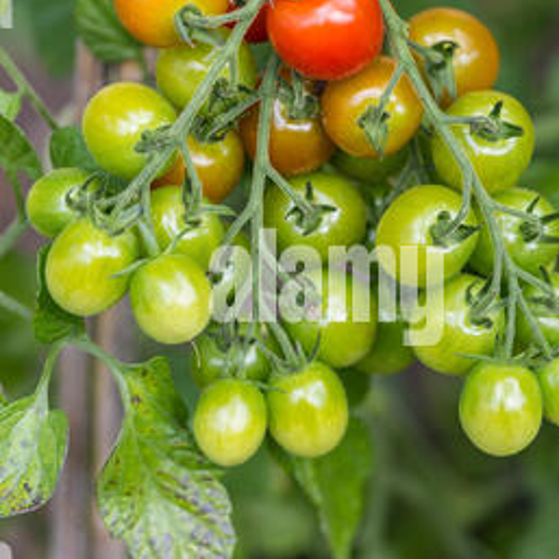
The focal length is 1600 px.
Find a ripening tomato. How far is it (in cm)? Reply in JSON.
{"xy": [327, 25], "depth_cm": 37.5}
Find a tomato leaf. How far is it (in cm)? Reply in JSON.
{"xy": [166, 490], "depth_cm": 40.9}
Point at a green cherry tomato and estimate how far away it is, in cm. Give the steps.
Position in the image: (488, 144)
Edge pixels: (451, 185), (520, 105)
Size in the image = √((520 − 451)² + (185 − 105)²) = 106 px
True size ≈ 2.6 cm
Distance = focal length × true size ÷ size in the image = 1600 × 2.6 ÷ 106 = 39.2 cm
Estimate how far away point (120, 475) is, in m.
0.411
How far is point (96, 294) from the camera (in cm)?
37.7
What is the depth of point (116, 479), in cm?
41.1
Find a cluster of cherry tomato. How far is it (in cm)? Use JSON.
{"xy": [329, 188], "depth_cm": 40.7}
